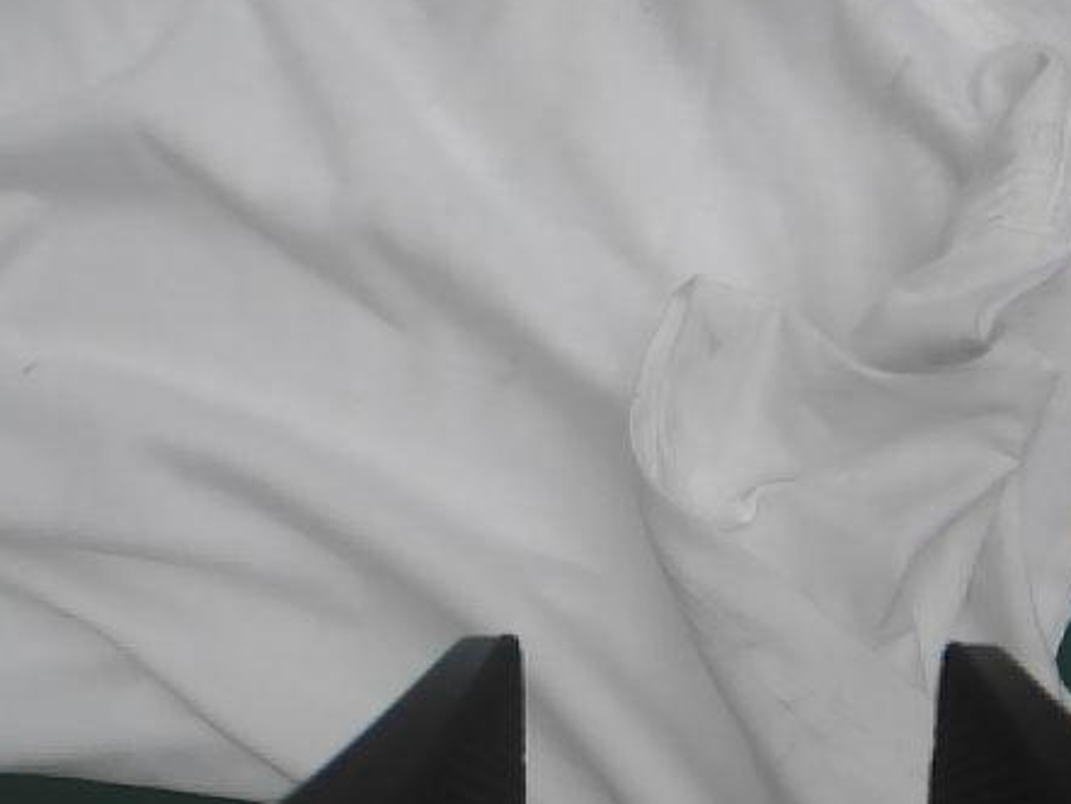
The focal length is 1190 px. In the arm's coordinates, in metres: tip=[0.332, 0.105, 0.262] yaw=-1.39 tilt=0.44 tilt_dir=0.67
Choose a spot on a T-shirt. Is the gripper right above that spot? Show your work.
T-shirt: at (304, 250)
Going straight down, the gripper lands at: (865, 566)
Offset right in the picture ≈ -0.152 m
Offset up in the picture ≈ 0.078 m
Picture right, in the arm's axes = (cos(yaw), sin(yaw)) = (cos(-1.39), sin(-1.39)) = (0.180, -0.984)
Picture up, in the arm's axes = (-sin(yaw), cos(yaw)) = (0.984, 0.180)
Move = offset right × picture right + offset up × picture up = -0.152 × (0.180, -0.984) + 0.078 × (0.984, 0.180) = (0.049, 0.164) m
New position = tip + move = (0.332, 0.105) + (0.049, 0.164) = (0.381, 0.269) m
Distance to move = √(0.049² + 0.164²) = 0.171 m
Lined up (within 0.02 m)? 0.171 ≥ 0.02, so no
